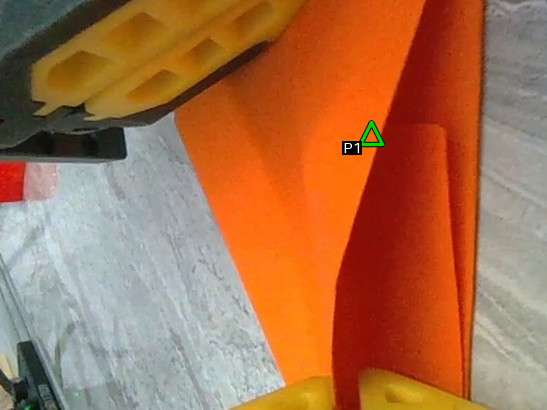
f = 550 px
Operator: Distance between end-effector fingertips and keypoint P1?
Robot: 4.5 cm.
